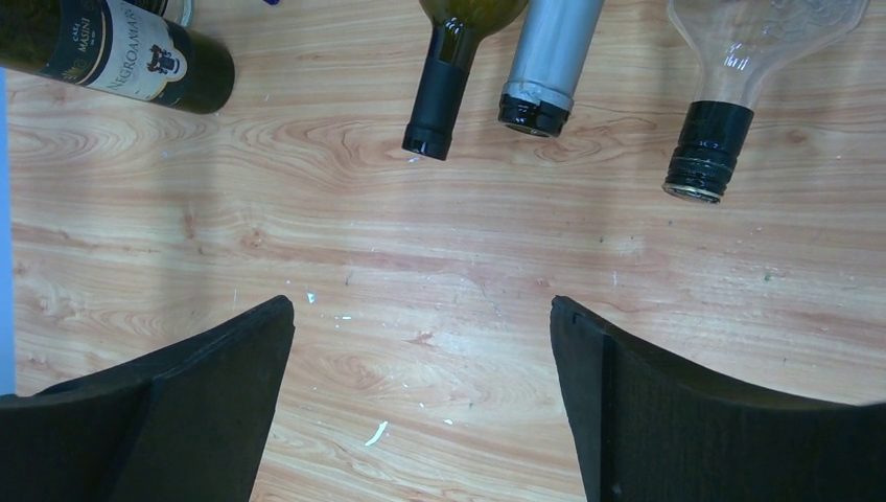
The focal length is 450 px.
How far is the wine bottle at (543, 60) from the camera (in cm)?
17.6
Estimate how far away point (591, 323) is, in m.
0.114
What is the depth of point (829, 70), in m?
0.269
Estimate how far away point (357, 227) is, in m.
0.394
